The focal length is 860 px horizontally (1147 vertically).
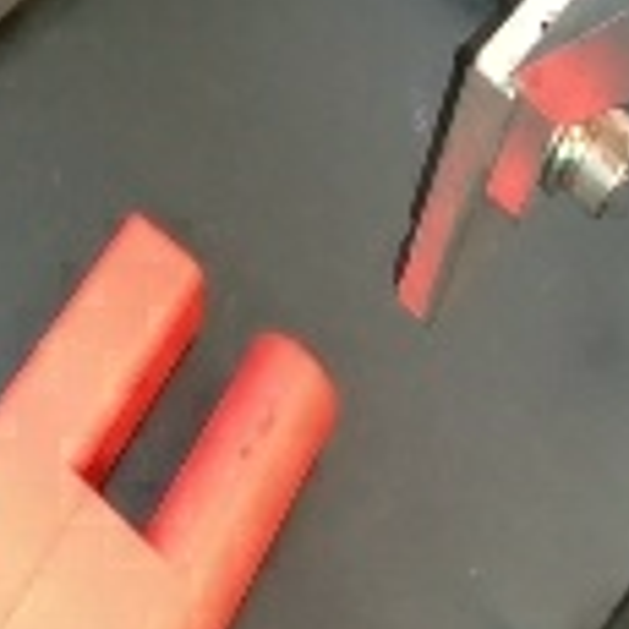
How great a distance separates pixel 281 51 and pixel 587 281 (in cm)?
10.5

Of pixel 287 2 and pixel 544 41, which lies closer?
pixel 544 41

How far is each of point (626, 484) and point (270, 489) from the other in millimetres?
97

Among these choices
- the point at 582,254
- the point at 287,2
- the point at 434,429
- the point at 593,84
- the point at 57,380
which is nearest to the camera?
the point at 593,84

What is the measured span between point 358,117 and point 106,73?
7.9 centimetres

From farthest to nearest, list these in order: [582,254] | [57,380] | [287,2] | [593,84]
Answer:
[287,2] → [582,254] → [57,380] → [593,84]

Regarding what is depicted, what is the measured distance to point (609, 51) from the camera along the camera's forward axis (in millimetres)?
106

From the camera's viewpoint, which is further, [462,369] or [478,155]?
[462,369]

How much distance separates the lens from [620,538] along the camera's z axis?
22.8cm

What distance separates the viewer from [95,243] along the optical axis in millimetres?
235

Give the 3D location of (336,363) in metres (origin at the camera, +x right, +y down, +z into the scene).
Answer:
(0.005, 0.009, 0.233)

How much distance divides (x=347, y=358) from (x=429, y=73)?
86mm

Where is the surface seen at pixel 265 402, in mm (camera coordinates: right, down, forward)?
(-12, 15, 199)

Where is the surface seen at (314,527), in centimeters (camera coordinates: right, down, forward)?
(-0.1, 3.9, 21.5)

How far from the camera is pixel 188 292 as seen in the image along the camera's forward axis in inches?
8.21

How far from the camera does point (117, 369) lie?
0.639ft

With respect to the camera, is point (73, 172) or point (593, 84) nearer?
point (593, 84)

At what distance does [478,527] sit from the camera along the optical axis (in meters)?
0.223

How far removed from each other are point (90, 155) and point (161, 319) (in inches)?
2.51

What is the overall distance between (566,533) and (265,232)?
0.317ft

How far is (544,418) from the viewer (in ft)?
0.781

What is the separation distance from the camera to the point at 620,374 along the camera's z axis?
0.811ft

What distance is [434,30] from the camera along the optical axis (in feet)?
0.950
